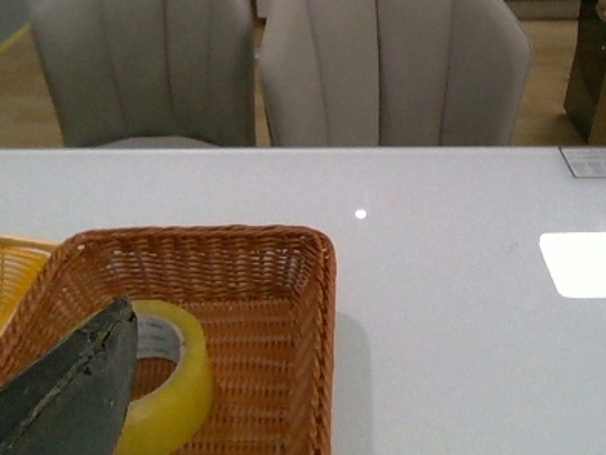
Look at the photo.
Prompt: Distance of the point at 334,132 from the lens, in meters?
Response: 1.098

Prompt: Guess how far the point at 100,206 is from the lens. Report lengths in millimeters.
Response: 732

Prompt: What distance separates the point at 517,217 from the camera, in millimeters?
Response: 695

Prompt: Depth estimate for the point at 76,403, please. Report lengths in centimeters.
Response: 8.3

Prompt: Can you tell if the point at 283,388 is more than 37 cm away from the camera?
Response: yes

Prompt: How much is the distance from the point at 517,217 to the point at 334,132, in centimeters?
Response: 47.4

